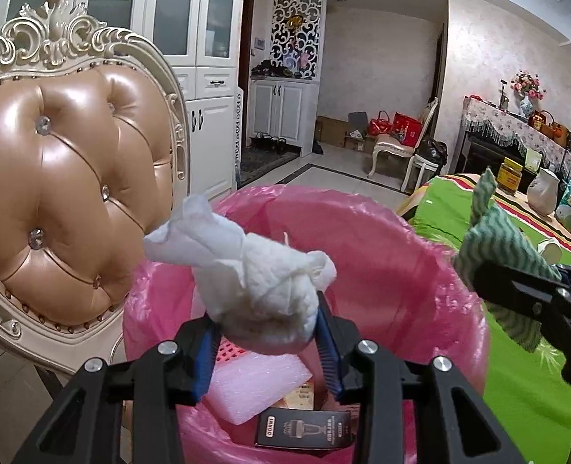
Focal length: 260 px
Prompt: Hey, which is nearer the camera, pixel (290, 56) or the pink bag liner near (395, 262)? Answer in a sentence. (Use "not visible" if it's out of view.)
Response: Comparing pixel (290, 56) with the pink bag liner near (395, 262), the nearer to the camera is the pink bag liner near (395, 262).

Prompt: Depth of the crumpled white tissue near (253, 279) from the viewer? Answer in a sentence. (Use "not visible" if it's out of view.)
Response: The image puts the crumpled white tissue near (253, 279) at a depth of 0.09 m.

